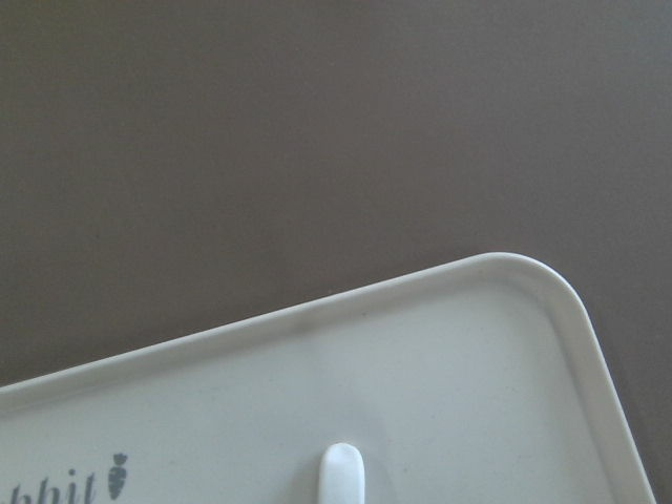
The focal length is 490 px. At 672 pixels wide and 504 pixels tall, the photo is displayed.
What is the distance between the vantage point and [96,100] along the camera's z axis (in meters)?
0.22

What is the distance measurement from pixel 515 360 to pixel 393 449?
0.202 ft

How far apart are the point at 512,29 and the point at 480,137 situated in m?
0.06

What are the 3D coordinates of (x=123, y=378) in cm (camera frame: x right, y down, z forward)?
(-8.7, 5.0, 19.9)

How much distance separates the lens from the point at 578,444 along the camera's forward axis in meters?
0.20

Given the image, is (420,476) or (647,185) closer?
(420,476)

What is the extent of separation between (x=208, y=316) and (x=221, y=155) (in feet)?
0.23

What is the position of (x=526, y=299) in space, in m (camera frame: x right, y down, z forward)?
(0.079, 0.019, 0.203)

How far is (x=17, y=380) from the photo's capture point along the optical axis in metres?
0.20

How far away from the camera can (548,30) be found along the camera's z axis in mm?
227

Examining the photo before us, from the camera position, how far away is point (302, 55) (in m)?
0.23

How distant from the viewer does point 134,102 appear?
222 mm

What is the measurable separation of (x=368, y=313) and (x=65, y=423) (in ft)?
0.43

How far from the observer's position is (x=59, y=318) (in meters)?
0.21

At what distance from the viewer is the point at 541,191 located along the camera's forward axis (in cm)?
21.4

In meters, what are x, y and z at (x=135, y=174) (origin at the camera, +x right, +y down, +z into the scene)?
(-0.089, -0.035, 0.216)

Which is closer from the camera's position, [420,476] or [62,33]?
[420,476]

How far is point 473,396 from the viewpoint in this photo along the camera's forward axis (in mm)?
198

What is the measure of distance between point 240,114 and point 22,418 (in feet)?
0.51

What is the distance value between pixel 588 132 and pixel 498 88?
0.147ft

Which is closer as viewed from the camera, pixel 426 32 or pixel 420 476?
pixel 420 476
